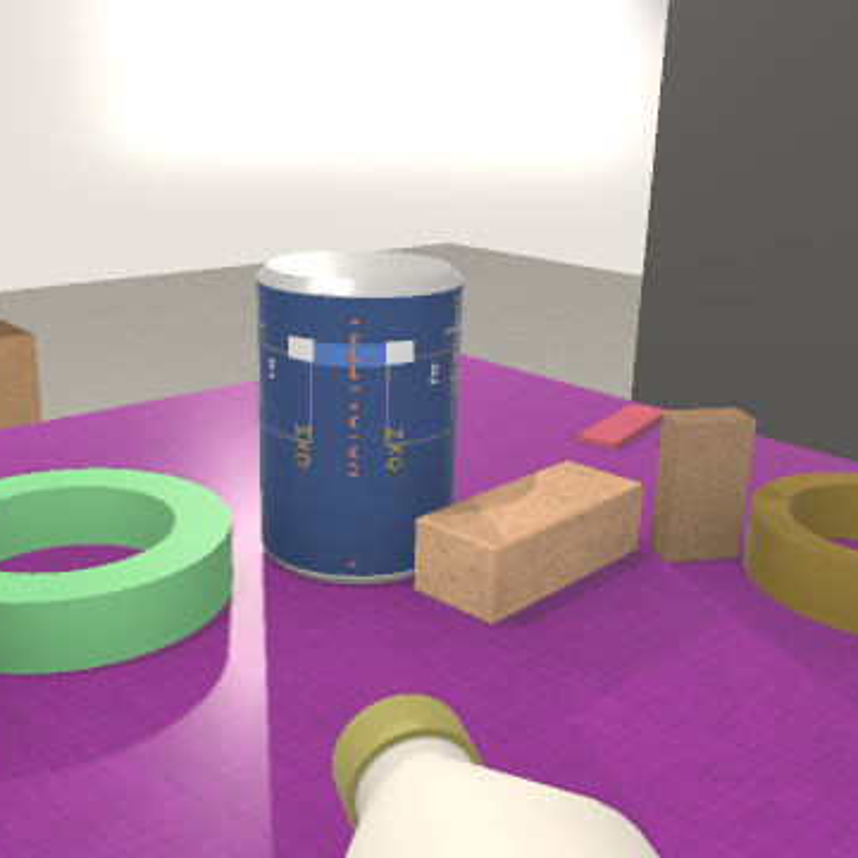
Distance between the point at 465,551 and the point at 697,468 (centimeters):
10.0 cm
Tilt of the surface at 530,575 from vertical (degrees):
0 deg
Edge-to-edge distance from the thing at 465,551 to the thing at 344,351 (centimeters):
0.4 cm
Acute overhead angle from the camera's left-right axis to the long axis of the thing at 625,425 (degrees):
58 deg
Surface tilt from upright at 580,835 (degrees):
75 deg
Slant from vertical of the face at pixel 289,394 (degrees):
0 deg
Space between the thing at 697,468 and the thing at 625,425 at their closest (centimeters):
11.5 cm
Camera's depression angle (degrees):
18 deg
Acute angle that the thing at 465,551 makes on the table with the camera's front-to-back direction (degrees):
42 deg
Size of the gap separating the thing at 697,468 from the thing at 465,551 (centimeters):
0.6 cm
